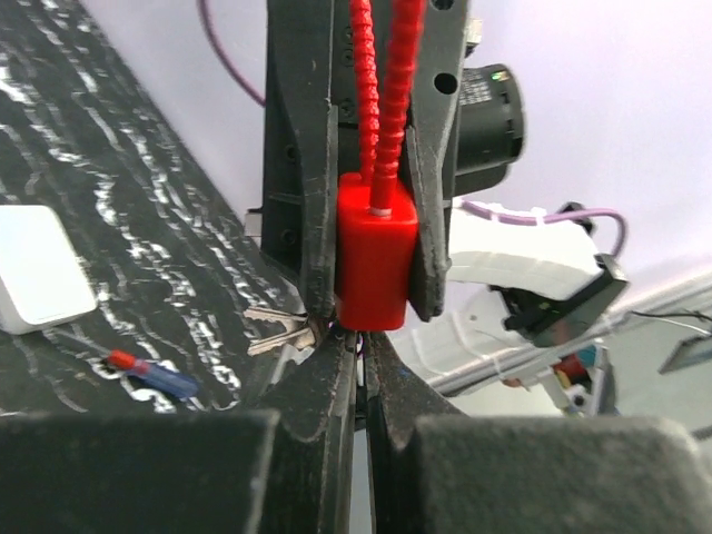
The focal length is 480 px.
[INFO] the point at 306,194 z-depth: 117 mm
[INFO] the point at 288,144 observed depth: 169 mm
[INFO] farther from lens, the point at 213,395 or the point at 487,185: the point at 213,395
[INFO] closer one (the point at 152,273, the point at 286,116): the point at 286,116
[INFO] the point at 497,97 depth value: 249 mm
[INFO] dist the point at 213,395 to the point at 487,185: 400 mm
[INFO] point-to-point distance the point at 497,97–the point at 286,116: 152 mm
